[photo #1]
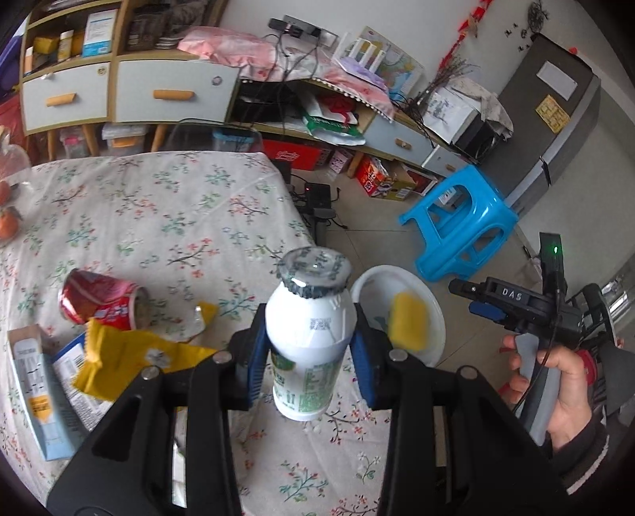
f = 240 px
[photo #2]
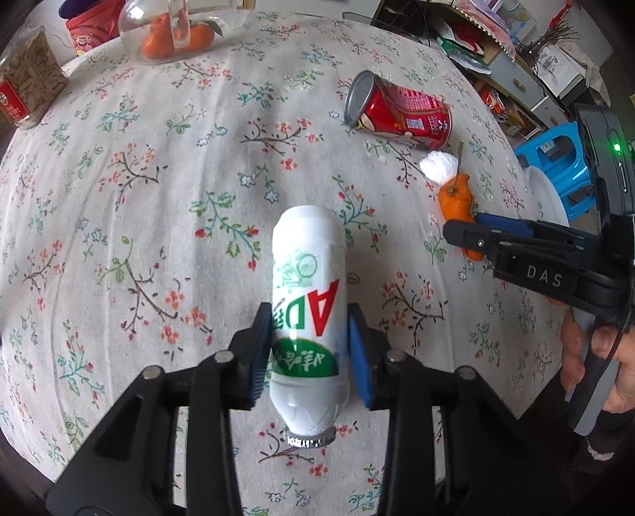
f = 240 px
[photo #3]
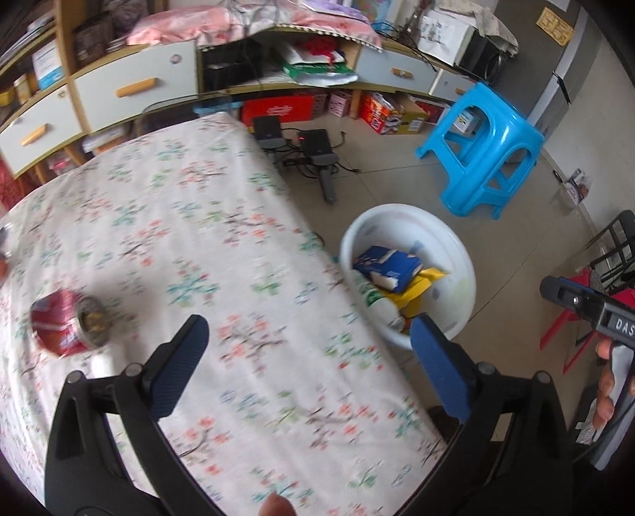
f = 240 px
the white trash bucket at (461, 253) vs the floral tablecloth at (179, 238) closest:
The floral tablecloth
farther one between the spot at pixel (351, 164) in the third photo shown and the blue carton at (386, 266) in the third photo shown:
The spot at pixel (351, 164) in the third photo shown
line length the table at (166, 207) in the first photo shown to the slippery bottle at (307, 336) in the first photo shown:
11 in
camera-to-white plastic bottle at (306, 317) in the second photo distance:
4 in
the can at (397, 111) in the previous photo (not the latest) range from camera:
6 in
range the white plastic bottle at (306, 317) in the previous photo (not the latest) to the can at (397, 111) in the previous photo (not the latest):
6 in
